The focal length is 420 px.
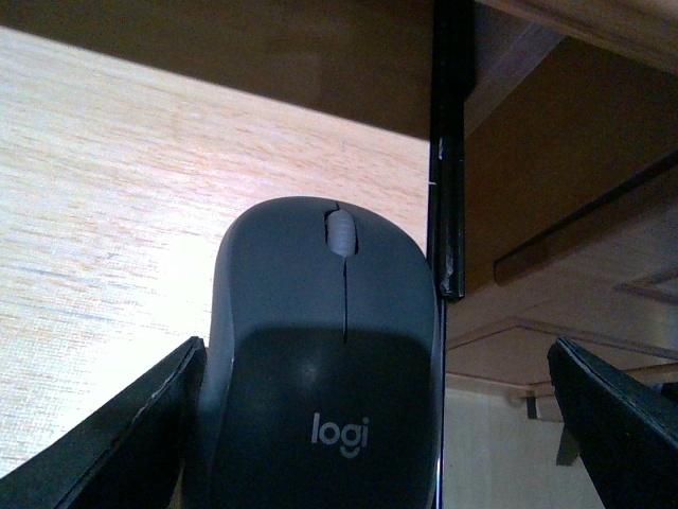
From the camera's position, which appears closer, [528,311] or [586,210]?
[586,210]

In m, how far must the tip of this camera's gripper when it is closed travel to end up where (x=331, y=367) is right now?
0.016

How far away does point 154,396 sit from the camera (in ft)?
0.253

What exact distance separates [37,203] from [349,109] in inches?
4.09

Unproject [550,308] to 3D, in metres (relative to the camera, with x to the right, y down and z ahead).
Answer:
(0.184, 0.042, 0.365)

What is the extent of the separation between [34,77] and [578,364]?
17.0 cm

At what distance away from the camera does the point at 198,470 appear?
0.083 m

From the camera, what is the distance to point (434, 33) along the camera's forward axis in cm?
17.9

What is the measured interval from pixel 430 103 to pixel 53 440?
0.162m

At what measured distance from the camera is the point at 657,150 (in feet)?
0.688

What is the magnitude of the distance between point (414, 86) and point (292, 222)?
0.094 meters

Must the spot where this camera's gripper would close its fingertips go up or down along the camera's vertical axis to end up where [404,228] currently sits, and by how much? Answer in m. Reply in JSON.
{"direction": "up", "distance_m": 0.033}

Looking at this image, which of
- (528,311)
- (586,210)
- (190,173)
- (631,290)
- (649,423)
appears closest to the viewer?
(649,423)

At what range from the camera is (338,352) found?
0.090 m

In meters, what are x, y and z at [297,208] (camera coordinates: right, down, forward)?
(-0.011, -0.014, 0.113)

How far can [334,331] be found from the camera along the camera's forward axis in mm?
91

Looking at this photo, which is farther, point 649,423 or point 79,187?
point 79,187

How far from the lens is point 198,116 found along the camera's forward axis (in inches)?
5.48

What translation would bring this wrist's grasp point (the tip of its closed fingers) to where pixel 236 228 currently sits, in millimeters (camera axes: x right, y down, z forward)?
(-34, -30, 7)

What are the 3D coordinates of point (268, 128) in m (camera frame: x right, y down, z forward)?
(-0.024, -0.045, 0.144)

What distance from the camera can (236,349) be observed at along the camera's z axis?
8.6 centimetres

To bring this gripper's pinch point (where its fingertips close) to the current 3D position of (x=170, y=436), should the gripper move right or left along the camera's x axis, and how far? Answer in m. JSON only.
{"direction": "left", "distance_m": 0.041}

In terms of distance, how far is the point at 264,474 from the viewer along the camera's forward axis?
7.9 centimetres

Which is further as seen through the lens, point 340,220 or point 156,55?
point 156,55

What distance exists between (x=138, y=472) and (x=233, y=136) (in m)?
0.103

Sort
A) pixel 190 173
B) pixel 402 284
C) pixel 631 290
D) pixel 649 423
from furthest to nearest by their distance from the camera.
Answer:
pixel 631 290
pixel 190 173
pixel 402 284
pixel 649 423

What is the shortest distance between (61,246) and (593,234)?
0.265 meters
